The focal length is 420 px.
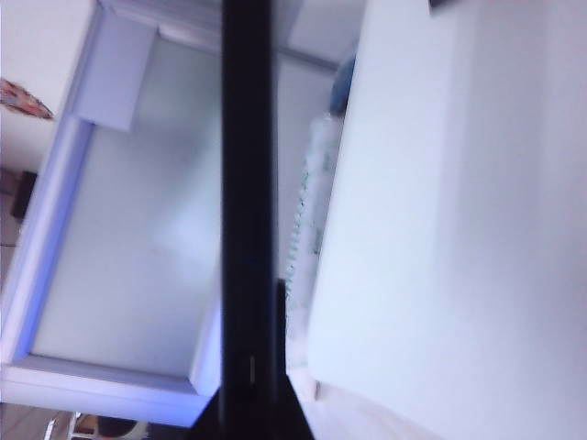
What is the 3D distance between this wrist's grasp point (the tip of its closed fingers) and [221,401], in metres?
0.020

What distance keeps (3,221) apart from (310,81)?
316.9cm

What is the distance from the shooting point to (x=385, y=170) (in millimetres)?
354

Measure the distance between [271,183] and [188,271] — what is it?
0.615 metres

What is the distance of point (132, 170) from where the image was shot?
2.132ft

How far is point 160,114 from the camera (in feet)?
2.183

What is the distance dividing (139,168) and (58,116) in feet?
0.430

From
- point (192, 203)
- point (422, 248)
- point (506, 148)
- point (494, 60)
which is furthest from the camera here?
point (192, 203)

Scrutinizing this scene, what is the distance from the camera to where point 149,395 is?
60.6 cm

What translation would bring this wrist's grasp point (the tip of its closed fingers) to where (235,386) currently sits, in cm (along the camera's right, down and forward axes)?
(-0.3, -0.7, -2.0)

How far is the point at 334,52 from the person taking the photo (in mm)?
690

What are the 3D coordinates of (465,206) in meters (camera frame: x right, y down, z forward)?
(0.092, -0.007, 0.231)

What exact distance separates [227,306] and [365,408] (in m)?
0.395

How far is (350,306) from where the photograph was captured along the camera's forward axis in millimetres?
364

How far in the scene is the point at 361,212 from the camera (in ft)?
1.273

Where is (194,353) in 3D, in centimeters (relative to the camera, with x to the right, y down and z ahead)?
(-16.1, 20.9, 64.9)

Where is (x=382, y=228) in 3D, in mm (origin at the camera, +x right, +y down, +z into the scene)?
(67, 8, 333)

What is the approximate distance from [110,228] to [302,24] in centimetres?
42.4

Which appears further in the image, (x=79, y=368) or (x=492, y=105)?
(x=79, y=368)

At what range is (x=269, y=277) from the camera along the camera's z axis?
7.8cm

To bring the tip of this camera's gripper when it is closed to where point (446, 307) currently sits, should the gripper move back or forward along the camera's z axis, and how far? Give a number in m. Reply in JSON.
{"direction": "forward", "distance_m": 0.133}

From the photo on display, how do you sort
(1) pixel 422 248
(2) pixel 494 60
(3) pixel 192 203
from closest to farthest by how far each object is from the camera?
(2) pixel 494 60 < (1) pixel 422 248 < (3) pixel 192 203

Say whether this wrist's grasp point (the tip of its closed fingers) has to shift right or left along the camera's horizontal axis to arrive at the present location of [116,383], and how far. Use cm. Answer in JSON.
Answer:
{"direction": "left", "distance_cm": 24.9}

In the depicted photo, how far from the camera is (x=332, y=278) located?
429 millimetres

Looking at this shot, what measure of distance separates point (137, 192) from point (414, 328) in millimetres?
520

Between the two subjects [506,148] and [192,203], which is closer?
[506,148]

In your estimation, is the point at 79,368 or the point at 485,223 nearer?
the point at 485,223
